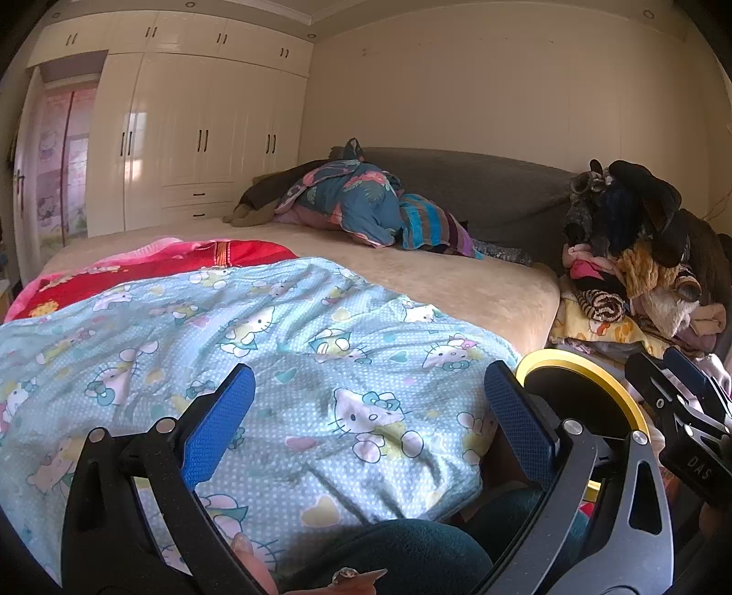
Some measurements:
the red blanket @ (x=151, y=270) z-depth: 60.6 centimeters
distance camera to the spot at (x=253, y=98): 232.5 centimeters
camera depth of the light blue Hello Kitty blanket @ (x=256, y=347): 40.8 centimeters
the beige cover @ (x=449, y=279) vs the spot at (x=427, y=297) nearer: the spot at (x=427, y=297)
